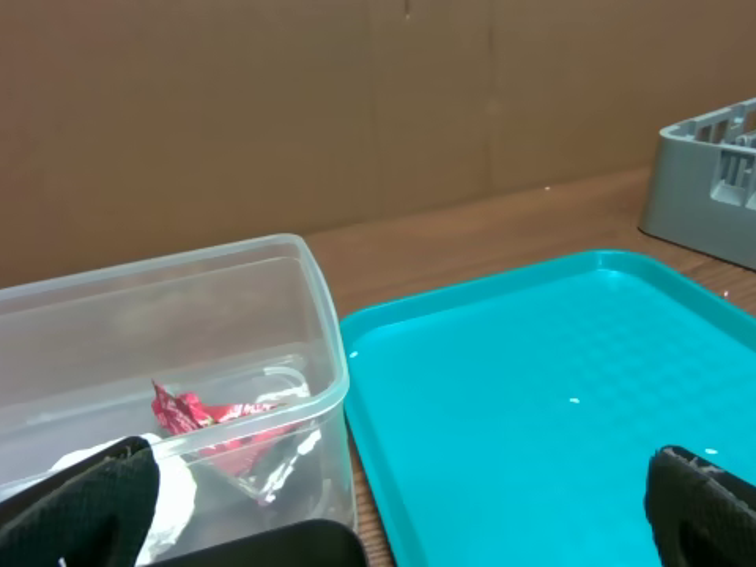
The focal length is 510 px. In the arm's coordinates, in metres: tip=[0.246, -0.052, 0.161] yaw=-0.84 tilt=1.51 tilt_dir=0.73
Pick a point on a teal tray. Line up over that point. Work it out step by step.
Teal tray: pixel (569, 363)
Spot straight below the gripper: below the picture
Offset right in the picture ≈ 0.109 m
Offset up in the picture ≈ 0.230 m
Picture right, in the arm's axes = (cos(yaw), sin(yaw)) = (cos(-0.84), sin(-0.84)) = (0.667, -0.745)
Picture up, in the arm's axes = (-sin(yaw), cos(yaw)) = (0.745, 0.667)
Move = offset right · picture right + offset up · picture up = 0.109 · (0.667, -0.745) + 0.230 · (0.745, 0.667) = (0.244, 0.072) m
Goal = tip + move = (0.246, -0.052) + (0.244, 0.072) = (0.490, 0.020) m
Distance to move = √(0.244² + 0.072²) = 0.254 m
Lined up to begin with (within 0.02 m)? 0.254 ≥ 0.02, so no
